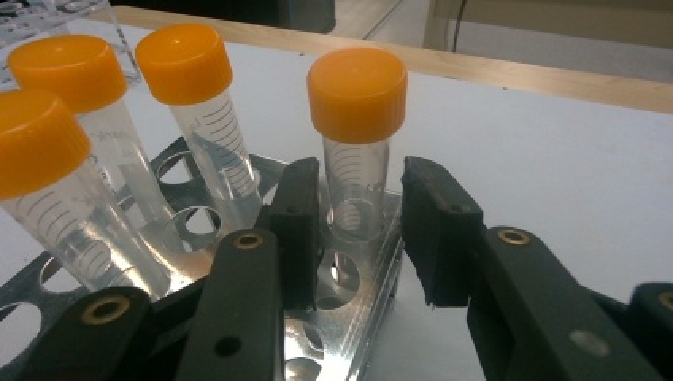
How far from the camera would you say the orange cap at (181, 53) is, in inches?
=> Roughly 3.1 in.
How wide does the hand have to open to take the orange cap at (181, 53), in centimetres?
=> Roughly 2.0 cm.
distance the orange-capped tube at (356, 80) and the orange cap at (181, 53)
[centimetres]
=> Roughly 4.2 cm.
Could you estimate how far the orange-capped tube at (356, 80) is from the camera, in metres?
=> Roughly 0.068 m.
